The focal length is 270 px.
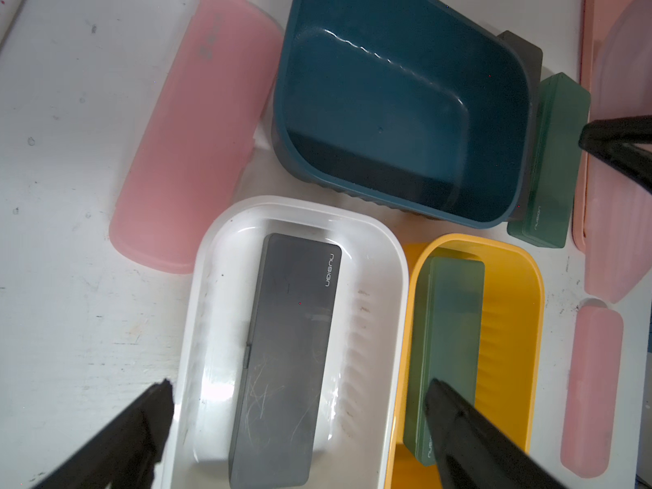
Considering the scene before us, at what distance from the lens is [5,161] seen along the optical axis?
0.172 m

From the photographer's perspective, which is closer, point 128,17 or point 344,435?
point 128,17

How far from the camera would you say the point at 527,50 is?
343 millimetres

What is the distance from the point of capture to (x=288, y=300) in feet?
0.754

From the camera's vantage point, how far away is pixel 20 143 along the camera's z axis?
17.5cm

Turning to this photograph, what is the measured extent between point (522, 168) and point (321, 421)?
298mm

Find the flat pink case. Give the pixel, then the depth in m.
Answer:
(192, 148), 0.208 m

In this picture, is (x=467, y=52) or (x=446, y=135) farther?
(x=446, y=135)

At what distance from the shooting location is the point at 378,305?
25.1cm

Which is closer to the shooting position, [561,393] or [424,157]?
[424,157]

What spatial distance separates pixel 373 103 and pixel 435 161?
0.306 ft

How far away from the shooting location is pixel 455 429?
0.280ft

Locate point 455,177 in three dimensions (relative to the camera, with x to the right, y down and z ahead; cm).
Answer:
(14.5, -7.2, 32.8)

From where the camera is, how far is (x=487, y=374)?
0.327 metres

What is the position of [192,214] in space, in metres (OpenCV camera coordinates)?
(-0.108, -0.022, 0.209)

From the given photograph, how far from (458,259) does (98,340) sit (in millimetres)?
333

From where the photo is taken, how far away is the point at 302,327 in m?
0.235

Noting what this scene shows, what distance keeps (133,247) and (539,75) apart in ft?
1.537
